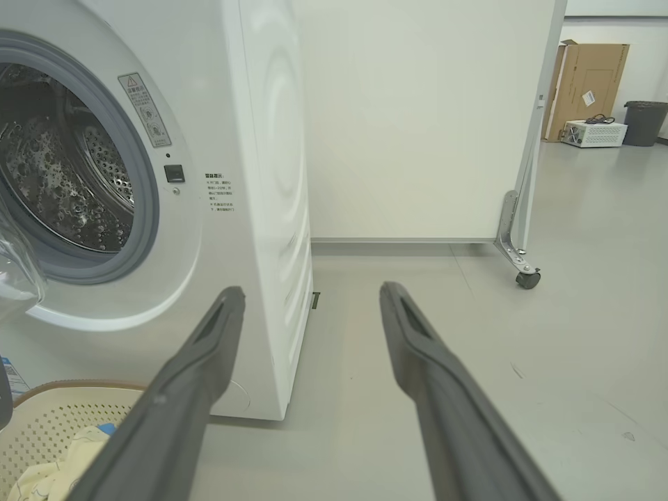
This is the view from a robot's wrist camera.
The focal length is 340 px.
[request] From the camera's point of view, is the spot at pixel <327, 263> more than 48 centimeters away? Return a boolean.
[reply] True
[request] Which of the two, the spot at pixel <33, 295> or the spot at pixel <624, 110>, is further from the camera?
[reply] spot at pixel <624, 110>
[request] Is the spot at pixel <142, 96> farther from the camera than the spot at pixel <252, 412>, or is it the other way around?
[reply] spot at pixel <252, 412>
